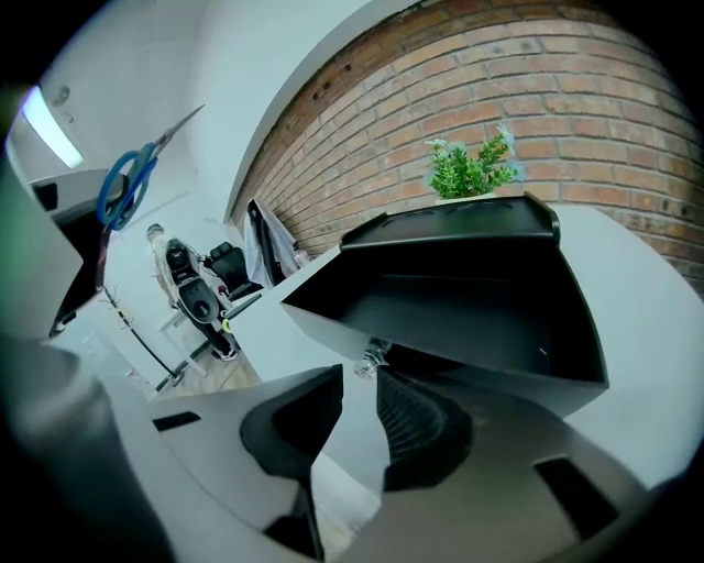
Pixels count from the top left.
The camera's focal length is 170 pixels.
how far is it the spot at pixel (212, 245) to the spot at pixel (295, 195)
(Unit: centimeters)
Approx. 229.0 centimeters
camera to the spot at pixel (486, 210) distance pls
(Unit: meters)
Approx. 0.159 meters
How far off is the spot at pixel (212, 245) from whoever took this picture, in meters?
Approx. 2.192 meters
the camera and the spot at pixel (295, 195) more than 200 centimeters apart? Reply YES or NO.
NO
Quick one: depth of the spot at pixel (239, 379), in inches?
Approx. 50.7 inches
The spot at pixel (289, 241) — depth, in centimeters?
Approx. 119.8 centimeters
